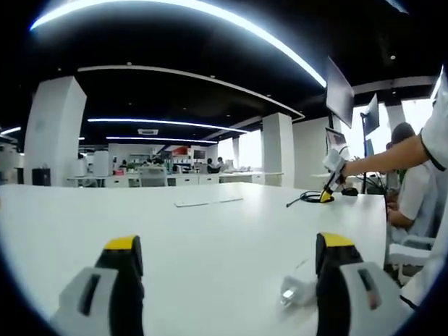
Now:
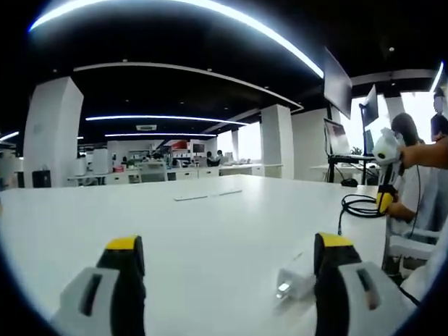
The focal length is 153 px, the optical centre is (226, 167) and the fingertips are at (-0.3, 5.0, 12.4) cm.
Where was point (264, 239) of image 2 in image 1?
[266, 247]
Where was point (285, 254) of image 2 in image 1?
[287, 262]
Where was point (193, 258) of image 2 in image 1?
[195, 264]
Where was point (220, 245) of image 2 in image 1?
[222, 252]
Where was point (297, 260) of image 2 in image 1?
[300, 268]
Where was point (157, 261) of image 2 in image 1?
[156, 264]
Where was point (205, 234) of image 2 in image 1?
[207, 242]
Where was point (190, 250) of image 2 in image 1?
[192, 257]
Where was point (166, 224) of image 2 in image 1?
[167, 229]
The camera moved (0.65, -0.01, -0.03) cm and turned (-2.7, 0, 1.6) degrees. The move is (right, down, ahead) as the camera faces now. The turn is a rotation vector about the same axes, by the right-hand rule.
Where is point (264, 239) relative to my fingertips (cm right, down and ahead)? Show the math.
In image 1: (266, 247)
Lens distortion: too large to triangulate
Estimated depth ≈ 24.4 cm
Right of the camera ≈ 6.7 cm
Down from the camera ≈ 12.8 cm
From the fingertips = (right, down, depth) - fingertips = (6.7, 12.8, 24.4) - (-0.3, 5.0, 12.4) = (7.0, 7.8, 12.0) cm
Between the fingers? no
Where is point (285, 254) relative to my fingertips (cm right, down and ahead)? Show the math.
In image 1: (287, 262)
Lens distortion: too large to triangulate
Estimated depth ≈ 18.8 cm
Right of the camera ≈ 8.7 cm
Down from the camera ≈ 13.0 cm
From the fingertips = (right, down, depth) - fingertips = (8.7, 13.0, 18.8) - (-0.3, 5.0, 12.4) = (9.0, 8.0, 6.4) cm
Between the fingers? no
